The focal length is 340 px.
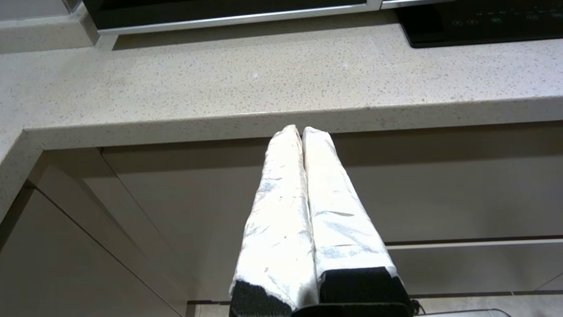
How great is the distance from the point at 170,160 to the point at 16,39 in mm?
303

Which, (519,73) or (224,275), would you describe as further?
(224,275)

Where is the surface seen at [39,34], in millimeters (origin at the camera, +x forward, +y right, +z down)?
(470, -347, -179)

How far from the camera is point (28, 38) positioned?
477 mm

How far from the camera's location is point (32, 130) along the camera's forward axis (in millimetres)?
391

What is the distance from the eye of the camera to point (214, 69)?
422 mm

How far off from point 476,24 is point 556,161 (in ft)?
0.652

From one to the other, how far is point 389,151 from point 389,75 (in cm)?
9.4

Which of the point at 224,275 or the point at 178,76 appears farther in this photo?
the point at 224,275

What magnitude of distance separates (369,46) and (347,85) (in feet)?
0.251

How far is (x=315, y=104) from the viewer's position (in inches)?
14.48

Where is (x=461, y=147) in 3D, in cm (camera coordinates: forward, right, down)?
(41.3, 21.8, -1.3)

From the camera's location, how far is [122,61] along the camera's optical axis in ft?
1.478

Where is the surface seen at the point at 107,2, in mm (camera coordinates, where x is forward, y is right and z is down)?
(441, -232, -209)

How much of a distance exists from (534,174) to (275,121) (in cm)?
35.2

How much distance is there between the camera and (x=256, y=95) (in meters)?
0.385

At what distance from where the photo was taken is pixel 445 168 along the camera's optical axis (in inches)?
17.54

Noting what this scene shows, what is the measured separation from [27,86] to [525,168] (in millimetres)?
664

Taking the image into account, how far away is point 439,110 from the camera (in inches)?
14.20

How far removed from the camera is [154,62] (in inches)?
17.42
